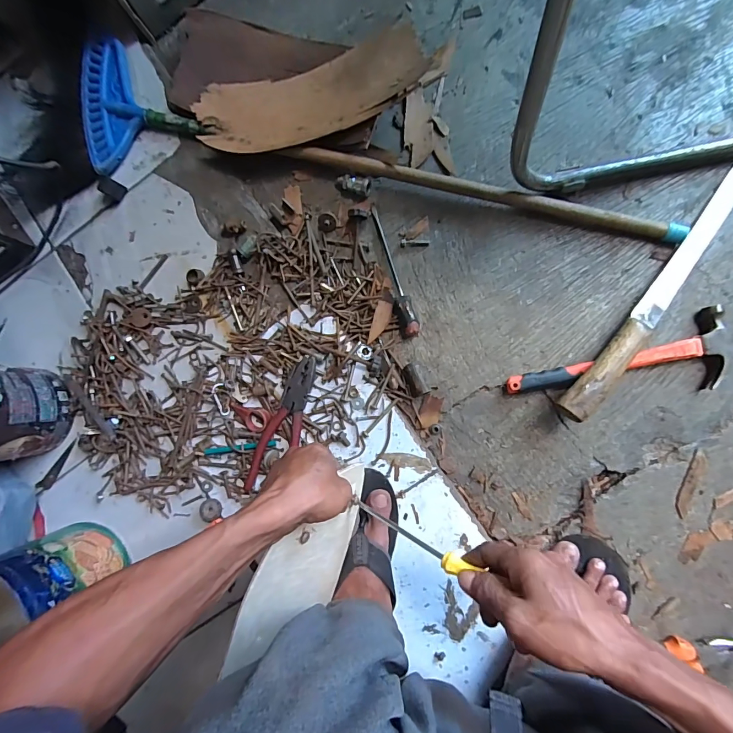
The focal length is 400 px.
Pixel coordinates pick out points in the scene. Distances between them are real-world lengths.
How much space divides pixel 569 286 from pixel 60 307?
742 mm

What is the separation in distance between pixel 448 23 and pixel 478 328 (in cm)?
41.9

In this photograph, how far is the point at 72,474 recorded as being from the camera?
1.906 feet

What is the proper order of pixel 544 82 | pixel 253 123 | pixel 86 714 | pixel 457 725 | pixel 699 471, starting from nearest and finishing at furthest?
pixel 86 714 → pixel 457 725 → pixel 544 82 → pixel 699 471 → pixel 253 123

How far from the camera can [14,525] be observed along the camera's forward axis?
0.539 meters

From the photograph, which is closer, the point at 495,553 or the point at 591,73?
the point at 495,553

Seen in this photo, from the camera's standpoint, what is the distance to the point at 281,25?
60.7cm

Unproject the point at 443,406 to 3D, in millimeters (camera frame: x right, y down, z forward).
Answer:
(106, 55, 543)

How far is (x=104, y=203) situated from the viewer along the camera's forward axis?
60.3 cm

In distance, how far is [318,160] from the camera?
56.2 centimetres

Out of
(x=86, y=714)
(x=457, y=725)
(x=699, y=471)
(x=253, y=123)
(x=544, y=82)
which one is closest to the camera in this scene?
(x=86, y=714)

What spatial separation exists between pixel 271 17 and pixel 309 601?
80.8 centimetres

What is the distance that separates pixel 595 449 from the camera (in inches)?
20.11

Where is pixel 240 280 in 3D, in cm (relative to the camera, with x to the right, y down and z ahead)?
(-17.9, -12.1, 56.6)

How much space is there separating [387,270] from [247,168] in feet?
0.851

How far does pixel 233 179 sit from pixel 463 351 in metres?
0.419

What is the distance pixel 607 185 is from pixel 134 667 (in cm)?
69.1

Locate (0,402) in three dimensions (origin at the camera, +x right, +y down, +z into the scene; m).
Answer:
(-0.451, 0.045, 0.484)

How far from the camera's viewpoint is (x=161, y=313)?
1.905 feet

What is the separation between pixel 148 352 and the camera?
57.8 cm

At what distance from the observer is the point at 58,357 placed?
0.600 metres

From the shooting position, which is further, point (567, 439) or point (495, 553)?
point (567, 439)

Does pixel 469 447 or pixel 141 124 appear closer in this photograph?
pixel 469 447
